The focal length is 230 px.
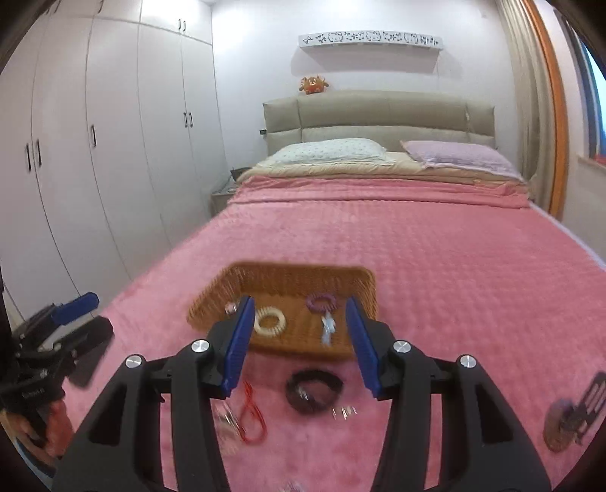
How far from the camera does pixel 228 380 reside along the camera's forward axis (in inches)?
2.54

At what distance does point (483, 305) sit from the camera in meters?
0.337

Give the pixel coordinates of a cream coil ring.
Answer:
(270, 320)

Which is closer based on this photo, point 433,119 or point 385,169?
point 385,169

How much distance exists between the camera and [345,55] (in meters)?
1.383

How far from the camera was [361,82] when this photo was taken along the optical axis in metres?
1.475

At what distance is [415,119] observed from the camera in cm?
136.8

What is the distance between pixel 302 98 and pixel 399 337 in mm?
1739

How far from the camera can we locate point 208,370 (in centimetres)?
6.6

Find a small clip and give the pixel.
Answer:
[230, 309]

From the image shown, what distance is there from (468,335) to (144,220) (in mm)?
1558

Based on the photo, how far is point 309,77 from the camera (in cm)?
150.3

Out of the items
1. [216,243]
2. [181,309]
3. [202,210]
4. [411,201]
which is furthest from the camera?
[202,210]

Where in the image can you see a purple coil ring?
(321, 302)

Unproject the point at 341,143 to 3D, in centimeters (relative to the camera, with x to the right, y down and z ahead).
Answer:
(22.0, -58.0, 121.7)

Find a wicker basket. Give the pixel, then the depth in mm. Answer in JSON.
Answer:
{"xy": [284, 275], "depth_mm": 440}

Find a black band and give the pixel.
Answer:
(313, 390)

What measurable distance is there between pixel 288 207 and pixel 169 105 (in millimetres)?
1253

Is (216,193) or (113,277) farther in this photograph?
(216,193)

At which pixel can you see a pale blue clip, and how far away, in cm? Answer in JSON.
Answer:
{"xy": [328, 328], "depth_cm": 34.4}

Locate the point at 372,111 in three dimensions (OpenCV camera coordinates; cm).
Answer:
(50.8, -96.8, 141.9)

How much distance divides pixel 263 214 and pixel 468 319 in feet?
2.572

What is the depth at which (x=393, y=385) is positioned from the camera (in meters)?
0.060
